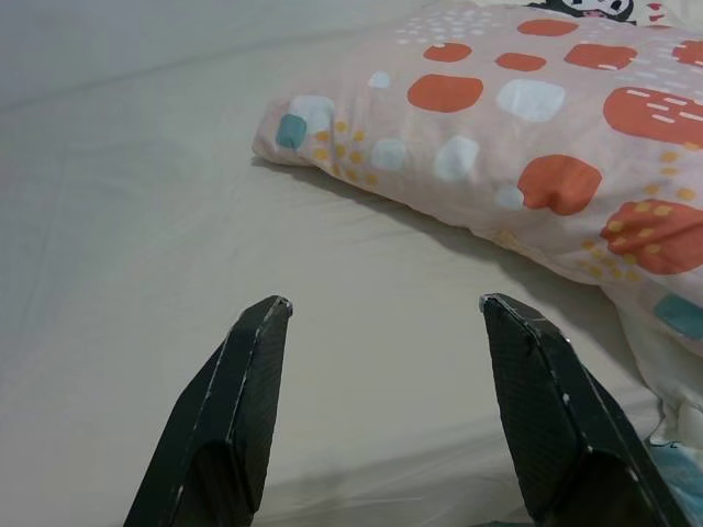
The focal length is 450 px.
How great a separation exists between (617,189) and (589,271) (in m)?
0.065

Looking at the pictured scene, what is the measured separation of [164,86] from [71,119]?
0.594 feet

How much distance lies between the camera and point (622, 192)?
32.0cm

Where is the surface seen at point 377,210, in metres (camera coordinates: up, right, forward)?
(0.060, 0.026, 0.512)

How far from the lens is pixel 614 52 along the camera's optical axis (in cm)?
40.4

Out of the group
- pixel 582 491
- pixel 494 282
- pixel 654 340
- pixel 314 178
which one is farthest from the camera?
pixel 314 178

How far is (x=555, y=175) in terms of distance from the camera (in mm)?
346

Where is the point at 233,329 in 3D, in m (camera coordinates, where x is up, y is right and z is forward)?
(-0.013, -0.024, 0.087)

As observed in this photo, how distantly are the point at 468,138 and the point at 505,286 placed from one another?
143mm

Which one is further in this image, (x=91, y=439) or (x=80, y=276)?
(x=80, y=276)

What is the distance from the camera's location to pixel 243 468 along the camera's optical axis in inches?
2.85

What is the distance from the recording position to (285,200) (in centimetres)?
54.9

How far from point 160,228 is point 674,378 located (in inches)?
21.72

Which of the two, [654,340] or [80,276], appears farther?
[80,276]

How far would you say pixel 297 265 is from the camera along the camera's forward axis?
1.573 feet

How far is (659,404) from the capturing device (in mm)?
352

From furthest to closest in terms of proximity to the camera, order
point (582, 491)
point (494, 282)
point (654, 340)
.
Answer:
point (494, 282) → point (654, 340) → point (582, 491)

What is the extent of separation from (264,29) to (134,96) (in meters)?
0.279

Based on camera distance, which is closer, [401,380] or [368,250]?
[401,380]

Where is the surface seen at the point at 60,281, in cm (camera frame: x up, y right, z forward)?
(-2.3, -35.0, 52.7)

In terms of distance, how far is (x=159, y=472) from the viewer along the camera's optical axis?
6.3 centimetres

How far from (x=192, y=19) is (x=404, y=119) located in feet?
2.015

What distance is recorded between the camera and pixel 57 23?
810 mm
